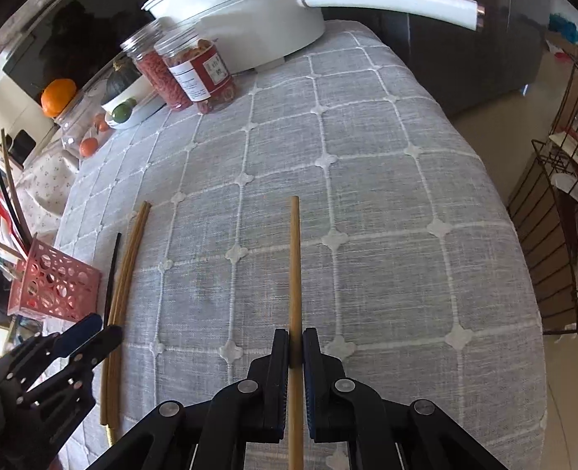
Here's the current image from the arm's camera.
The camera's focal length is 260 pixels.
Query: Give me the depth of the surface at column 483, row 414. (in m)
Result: I'd estimate 0.09 meters.
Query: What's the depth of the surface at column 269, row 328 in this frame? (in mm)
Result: Maybe 152 millimeters.
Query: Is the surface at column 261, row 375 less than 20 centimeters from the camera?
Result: Yes.
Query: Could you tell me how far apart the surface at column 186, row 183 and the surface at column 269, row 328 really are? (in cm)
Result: It's about 17 centimeters.
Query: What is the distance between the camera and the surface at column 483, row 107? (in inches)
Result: That's 21 inches.
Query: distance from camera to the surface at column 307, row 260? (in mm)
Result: I'd say 165 millimeters.
